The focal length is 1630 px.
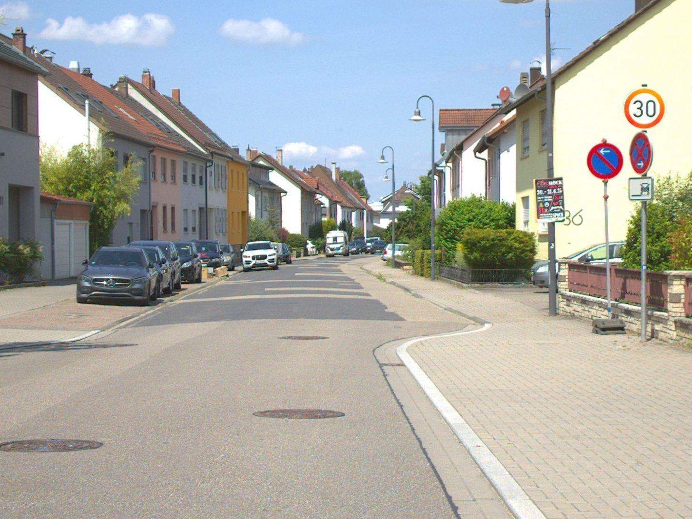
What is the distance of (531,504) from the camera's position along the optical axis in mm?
9535

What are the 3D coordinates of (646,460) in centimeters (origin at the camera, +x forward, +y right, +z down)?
(1130, 208, 138)

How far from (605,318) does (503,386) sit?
12.3 metres

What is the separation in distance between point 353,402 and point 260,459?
14.0 ft

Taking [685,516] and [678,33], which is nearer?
[685,516]

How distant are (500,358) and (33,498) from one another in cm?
1184

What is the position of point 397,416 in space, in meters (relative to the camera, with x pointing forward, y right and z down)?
(14.50, 0.46, 1.39)

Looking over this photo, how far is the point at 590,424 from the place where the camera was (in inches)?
529

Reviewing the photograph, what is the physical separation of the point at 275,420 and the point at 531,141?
49434mm

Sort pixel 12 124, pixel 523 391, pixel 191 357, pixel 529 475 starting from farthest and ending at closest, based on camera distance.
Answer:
1. pixel 12 124
2. pixel 191 357
3. pixel 523 391
4. pixel 529 475

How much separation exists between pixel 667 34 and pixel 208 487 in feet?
146

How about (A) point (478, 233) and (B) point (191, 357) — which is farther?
(A) point (478, 233)

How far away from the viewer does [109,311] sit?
120 feet

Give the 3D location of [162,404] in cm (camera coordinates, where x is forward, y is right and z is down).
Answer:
(1546, -174, 136)

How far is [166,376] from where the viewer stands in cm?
1850

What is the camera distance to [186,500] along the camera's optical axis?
31.7 ft

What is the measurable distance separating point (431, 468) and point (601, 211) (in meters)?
42.2

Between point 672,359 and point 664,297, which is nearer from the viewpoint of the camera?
point 672,359

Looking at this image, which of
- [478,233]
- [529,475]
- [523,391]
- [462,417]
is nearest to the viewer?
[529,475]

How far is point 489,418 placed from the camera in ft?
46.3

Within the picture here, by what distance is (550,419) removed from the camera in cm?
1397

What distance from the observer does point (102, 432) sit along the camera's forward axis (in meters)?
13.0

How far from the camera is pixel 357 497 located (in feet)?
32.5
